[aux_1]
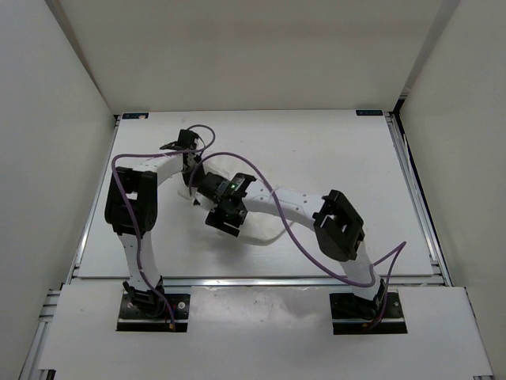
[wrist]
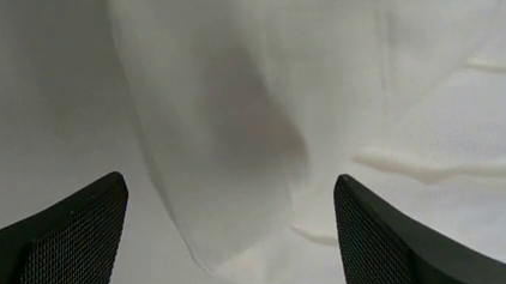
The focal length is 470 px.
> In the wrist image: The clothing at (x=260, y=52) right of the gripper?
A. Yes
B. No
A
